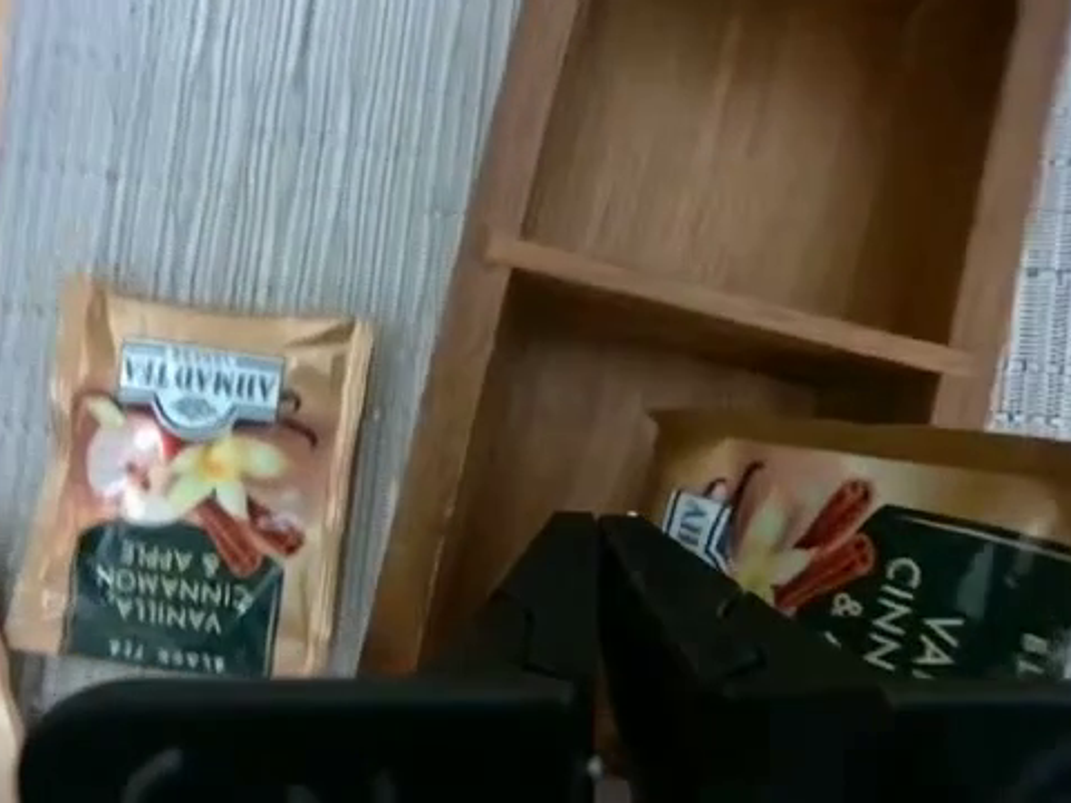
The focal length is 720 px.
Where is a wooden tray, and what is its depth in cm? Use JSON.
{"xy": [746, 230], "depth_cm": 15.1}
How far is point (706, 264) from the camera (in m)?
0.150
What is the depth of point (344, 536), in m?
0.151
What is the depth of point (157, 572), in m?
0.148
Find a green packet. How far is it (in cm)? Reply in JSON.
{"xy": [904, 534], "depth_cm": 8.9}
